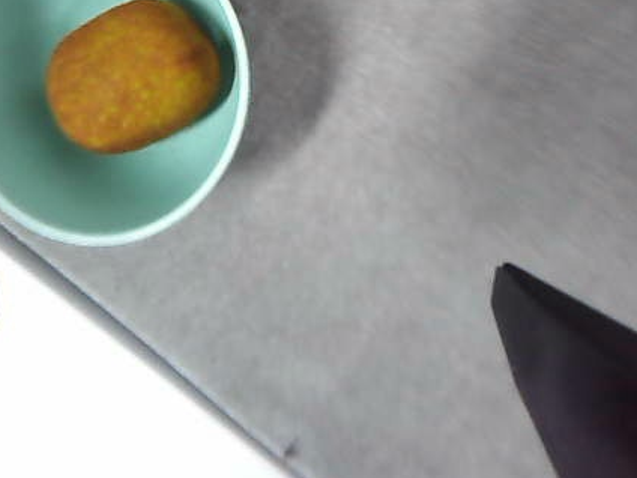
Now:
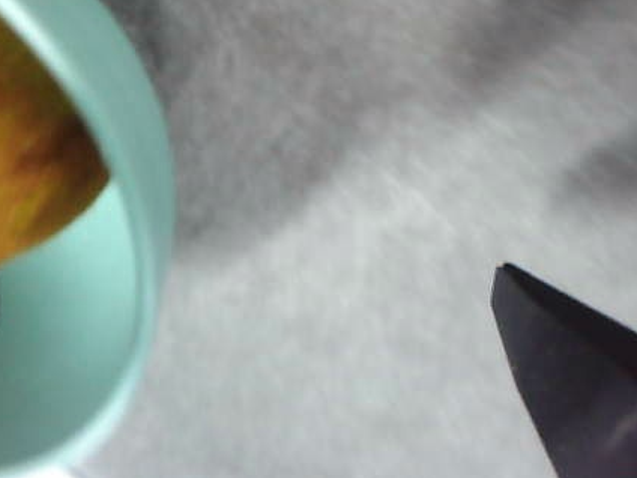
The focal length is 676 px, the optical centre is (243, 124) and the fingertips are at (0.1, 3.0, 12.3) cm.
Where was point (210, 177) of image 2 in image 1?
[262, 114]
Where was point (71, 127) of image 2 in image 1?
[201, 51]
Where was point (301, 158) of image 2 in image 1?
[311, 95]
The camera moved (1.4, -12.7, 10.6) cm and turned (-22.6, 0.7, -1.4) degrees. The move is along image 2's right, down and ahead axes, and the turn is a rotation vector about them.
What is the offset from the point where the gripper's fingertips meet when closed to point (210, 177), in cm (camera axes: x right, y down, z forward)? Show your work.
Match in image 1: (262, 114)
Lens distortion: small
Corrected for the turn = (262, 114) rotated by (22.6, -0.7, 1.4) degrees = (259, -169)
Parallax in y = -169 − 177 = -346 px
Pixels from centre = -169 − 124 = -293 px
Depth = (focal length × move down − pixels from centre × move ahead) ÷ parallax = (676 × (-12.7) − (-293) × 10.6) ÷ (-346) = (-8585.2 − (-3105.8)) ÷ (-346) = -5479.4 ÷ (-346) = 15.8 cm
Right of the camera = (x − centre x) × depth ÷ focal length = (210 − 243) × 15.8 ÷ 676 = -0.8 cm
Down from the camera = (y − centre y) × depth ÷ focal length = (177 − 124) × 15.8 ÷ 676 = 1.2 cm
Offset = (right, down, depth) − fingertips = (-0.8, 1.2, 15.8) − (0.1, 3.0, 12.3) = (-0.9, -1.8, 3.5) cm
Between the fingers? no
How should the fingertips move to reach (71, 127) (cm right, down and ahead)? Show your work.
Match in image 1: (201, 51)
Lens distortion: small
Corrected for the turn = (201, 51) rotated by (22.6, -0.7, 1.4) degrees = (192, -249)
Parallax in y = -249 − 127 = -376 px
Pixels from centre = -249 − 124 = -373 px
Depth = (focal length × move down − pixels from centre × move ahead) ÷ parallax = (676 × (-12.7) − (-373) × 10.6) ÷ (-376) = (-8585.2 − (-3953.8)) ÷ (-376) = -4631.4 ÷ (-376) = 12.3 cm
Right of the camera = (x − centre x) × depth ÷ focal length = (71 − 243) × 12.3 ÷ 676 = -3.1 cm
Down from the camera = (y − centre y) × depth ÷ focal length = (127 − 124) × 12.3 ÷ 676 = 0.1 cm
Offset = (right, down, depth) − fingertips = (-3.1, 0.1, 12.3) − (0.1, 3.0, 12.3) = (-3.2, -2.9, 0.0) cm
Between the fingers? no
